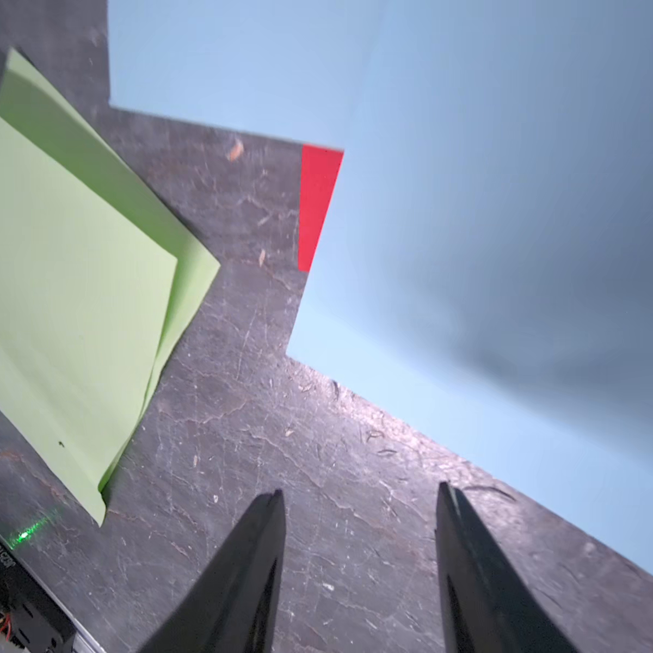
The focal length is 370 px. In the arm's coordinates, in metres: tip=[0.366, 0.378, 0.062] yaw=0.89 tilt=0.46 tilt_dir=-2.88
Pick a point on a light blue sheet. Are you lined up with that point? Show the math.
Light blue sheet: at (596, 279)
Where the gripper would land: (404, 431)
Gap right in the image ≈ 0.057 m
Gap up in the image ≈ 0.057 m
Image right, in the arm's axes = (cos(yaw), sin(yaw)) = (cos(0.89), sin(0.89)) = (0.629, 0.777)
Image up, in the arm's axes = (-sin(yaw), cos(yaw)) = (-0.777, 0.629)
Move = gap right × image right + gap up × image up = 0.057 × (0.629, 0.777) + 0.057 × (-0.777, 0.629) = (-0.008, 0.080) m
New position = tip + move = (0.366, 0.378) + (-0.008, 0.080) = (0.358, 0.458) m
Distance to move = √((-0.008)² + 0.080²) = 0.080 m
Lined up (within 0.02 m)? 0.080 ≥ 0.02, so no
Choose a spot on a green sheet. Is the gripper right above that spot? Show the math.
Green sheet: at (91, 277)
Where the gripper would land: (404, 431)
Gap right in the image ≈ -0.168 m
Gap up in the image ≈ 0.048 m
Image right, in the arm's axes = (cos(yaw), sin(yaw)) = (cos(0.89), sin(0.89)) = (0.629, 0.777)
Image up, in the arm's axes = (-sin(yaw), cos(yaw)) = (-0.777, 0.629)
Move = gap right × image right + gap up × image up = -0.168 × (0.629, 0.777) + 0.048 × (-0.777, 0.629) = (-0.143, -0.100) m
New position = tip + move = (0.366, 0.378) + (-0.143, -0.100) = (0.223, 0.278) m
Distance to move = √((-0.143)² + (-0.100)²) = 0.174 m
Lined up (within 0.02 m)? 0.174 ≥ 0.02, so no
